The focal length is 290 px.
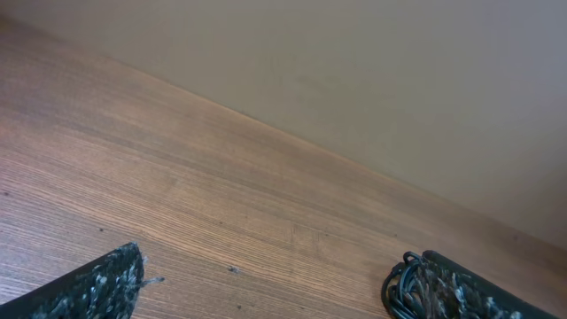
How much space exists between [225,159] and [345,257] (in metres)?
0.226

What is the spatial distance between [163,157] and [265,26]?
31.2 centimetres

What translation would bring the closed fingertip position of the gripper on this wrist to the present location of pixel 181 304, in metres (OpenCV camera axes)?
(-0.086, 0.088, 0.146)

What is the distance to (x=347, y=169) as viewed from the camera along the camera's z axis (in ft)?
1.974

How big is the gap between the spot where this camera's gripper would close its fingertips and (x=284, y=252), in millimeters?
255

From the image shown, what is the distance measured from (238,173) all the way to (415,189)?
0.452 metres

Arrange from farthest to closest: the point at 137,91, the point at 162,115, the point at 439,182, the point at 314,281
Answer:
the point at 439,182 > the point at 137,91 > the point at 162,115 > the point at 314,281

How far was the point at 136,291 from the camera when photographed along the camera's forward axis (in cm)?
9.3

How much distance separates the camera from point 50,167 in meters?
0.299

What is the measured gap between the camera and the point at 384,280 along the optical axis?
0.374 meters

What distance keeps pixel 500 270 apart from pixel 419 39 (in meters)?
0.456

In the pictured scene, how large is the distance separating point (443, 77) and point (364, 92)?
0.154 metres

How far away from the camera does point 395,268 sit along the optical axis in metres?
0.382

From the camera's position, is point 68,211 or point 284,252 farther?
point 284,252

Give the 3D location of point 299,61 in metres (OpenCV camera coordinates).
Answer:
(0.031, -0.193, 0.560)

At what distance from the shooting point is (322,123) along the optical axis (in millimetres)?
622

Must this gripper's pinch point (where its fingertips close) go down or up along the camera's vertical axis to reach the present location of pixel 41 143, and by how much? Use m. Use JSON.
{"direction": "up", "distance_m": 0.053}

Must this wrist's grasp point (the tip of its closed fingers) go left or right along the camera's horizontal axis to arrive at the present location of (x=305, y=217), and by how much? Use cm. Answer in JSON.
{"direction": "right", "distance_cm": 3.1}

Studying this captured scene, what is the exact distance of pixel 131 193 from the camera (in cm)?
31.5

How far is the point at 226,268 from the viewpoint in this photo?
0.948 feet

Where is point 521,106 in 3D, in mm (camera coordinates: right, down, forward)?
(488, -110, 584)

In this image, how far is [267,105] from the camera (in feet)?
1.996

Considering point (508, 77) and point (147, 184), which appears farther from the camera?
point (508, 77)

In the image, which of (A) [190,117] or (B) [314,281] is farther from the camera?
(A) [190,117]

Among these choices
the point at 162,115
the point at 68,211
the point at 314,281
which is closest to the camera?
the point at 68,211

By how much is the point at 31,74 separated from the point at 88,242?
32.1 cm

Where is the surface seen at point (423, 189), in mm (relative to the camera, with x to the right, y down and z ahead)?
(336, 70, 693)
